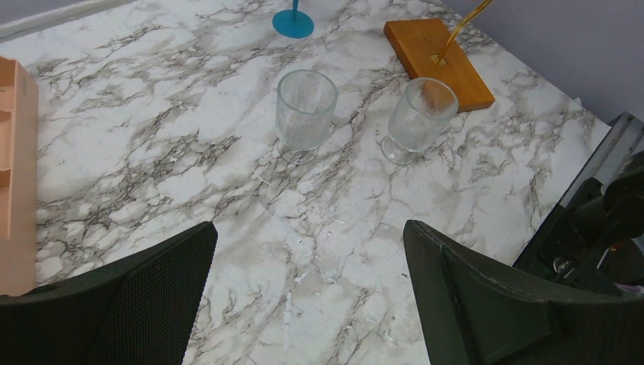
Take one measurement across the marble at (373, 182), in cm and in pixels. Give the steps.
True span ~ 74.6 cm
Edges: (39, 182), (569, 182)
Apparent span = 569 - 39 = 530 px
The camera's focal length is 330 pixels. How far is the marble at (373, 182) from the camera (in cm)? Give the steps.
Depth = focal length * true span / apparent span = 330 * 74.6 / 530 = 46.4 cm
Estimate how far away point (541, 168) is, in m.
0.530
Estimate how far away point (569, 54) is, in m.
0.628
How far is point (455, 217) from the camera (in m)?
0.458
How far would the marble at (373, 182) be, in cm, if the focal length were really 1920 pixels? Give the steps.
Depth = focal length * true span / apparent span = 1920 * 74.6 / 530 = 270.2 cm
